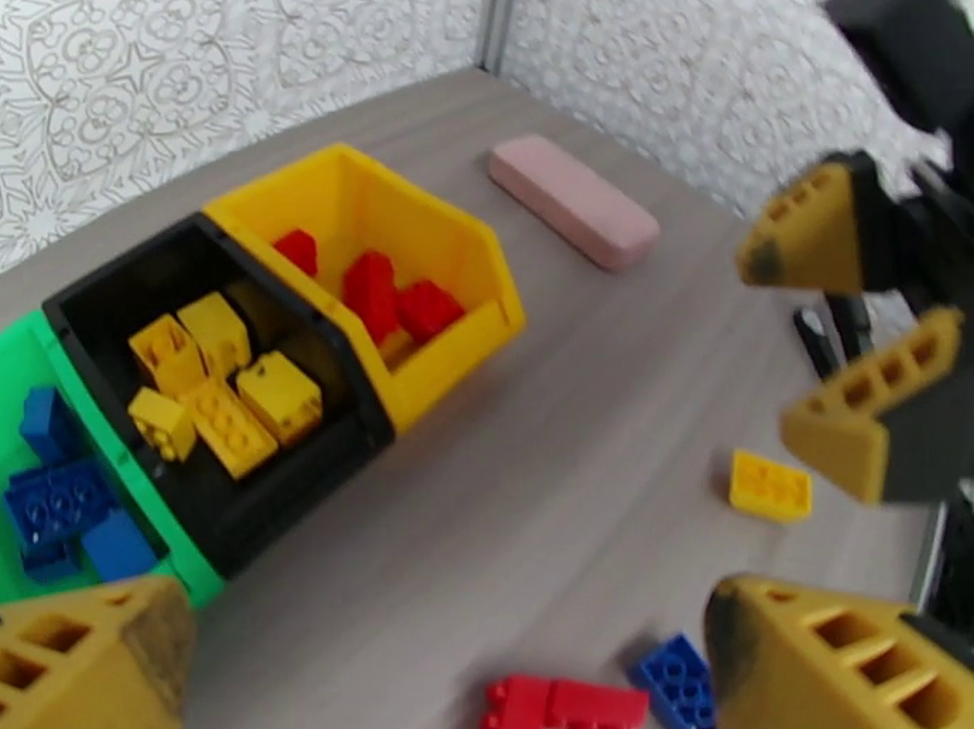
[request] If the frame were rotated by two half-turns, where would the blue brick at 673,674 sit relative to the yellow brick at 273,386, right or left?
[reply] Right
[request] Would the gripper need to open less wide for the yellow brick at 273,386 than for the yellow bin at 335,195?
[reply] Yes
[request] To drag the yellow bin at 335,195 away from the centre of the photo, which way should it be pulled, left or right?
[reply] Left
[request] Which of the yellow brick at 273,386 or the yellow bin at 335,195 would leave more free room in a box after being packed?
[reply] The yellow brick
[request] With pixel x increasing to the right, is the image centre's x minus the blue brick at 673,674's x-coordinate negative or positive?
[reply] Negative
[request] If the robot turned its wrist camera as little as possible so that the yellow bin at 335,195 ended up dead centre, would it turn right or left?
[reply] Left
